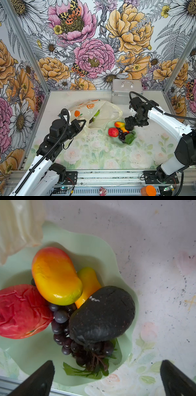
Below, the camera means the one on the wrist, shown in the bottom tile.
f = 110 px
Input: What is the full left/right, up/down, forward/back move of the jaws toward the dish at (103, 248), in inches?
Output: 0.1 inches to the left / 3.3 inches up / 3.2 inches forward
